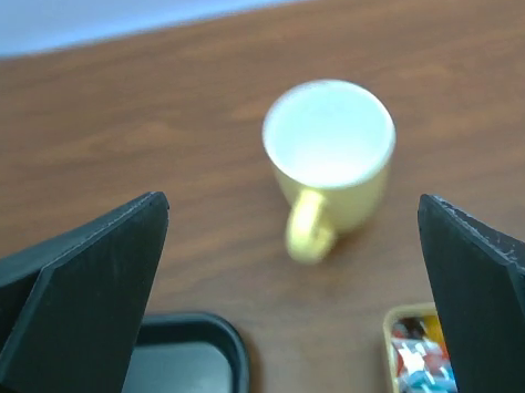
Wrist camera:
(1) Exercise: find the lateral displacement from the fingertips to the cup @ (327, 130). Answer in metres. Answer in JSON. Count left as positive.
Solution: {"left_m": -0.017}
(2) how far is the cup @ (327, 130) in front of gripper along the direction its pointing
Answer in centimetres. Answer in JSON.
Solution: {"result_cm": 12.1}
